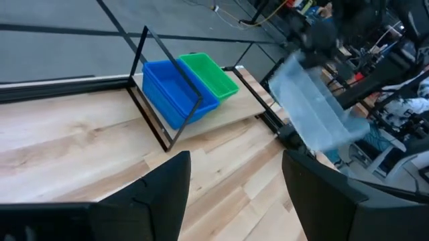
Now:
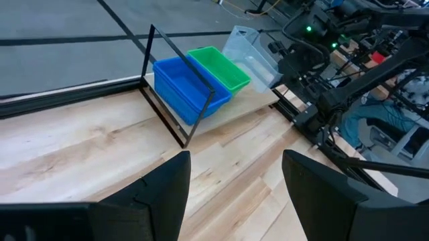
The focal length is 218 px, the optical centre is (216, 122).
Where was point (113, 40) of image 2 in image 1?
[104, 35]
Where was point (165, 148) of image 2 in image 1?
[148, 151]
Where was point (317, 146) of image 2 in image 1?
hidden
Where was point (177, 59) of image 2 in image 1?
[167, 62]
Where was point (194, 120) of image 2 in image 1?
[180, 125]
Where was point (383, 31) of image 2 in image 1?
[367, 54]
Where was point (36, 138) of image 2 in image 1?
[10, 131]
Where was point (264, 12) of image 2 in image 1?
[257, 23]
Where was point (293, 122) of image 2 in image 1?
[277, 134]
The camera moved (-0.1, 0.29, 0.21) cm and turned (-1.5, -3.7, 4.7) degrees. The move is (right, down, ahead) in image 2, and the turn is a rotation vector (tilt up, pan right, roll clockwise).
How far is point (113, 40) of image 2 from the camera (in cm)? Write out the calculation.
In image 1: (104, 35)
Lens distortion: small
Without the rotation = (104, 35) rotated by (1.5, 3.7, -4.7) degrees = (113, 40)
Shift in x = 113 - 113 = 0 px, too small to triangulate
Estimated depth: about 206.9 cm
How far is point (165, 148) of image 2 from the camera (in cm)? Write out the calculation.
In image 1: (148, 151)
Lens distortion: small
Without the rotation = (148, 151) rotated by (1.5, 3.7, -4.7) degrees = (166, 150)
Shift in y = 150 - 148 = 2 px, too small to triangulate
Estimated depth: about 47.4 cm
